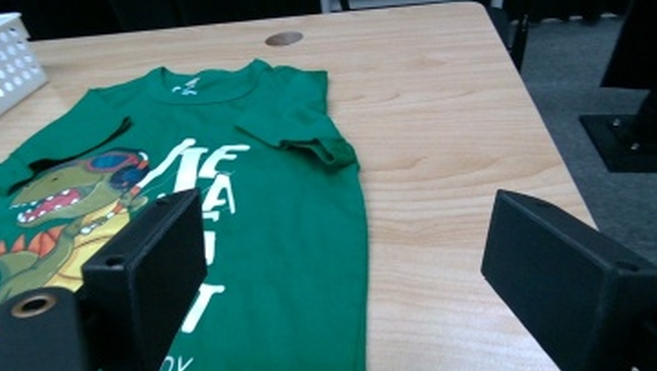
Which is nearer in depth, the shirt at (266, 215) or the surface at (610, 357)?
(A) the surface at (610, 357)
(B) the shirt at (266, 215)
A
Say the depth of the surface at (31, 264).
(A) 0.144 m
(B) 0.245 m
B
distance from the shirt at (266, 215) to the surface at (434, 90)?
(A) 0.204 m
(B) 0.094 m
A
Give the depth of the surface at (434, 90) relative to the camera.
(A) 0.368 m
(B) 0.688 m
A
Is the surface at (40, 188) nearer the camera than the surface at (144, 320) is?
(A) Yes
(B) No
B
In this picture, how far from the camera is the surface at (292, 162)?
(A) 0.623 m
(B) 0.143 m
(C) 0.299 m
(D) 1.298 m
C
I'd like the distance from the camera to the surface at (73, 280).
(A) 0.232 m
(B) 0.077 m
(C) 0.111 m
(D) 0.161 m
A
